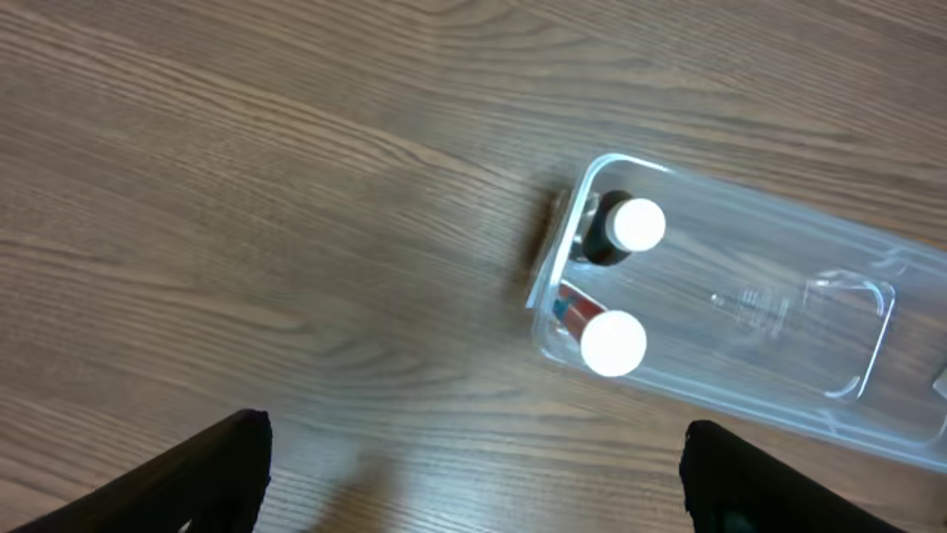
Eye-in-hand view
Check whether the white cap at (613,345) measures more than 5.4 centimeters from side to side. nope
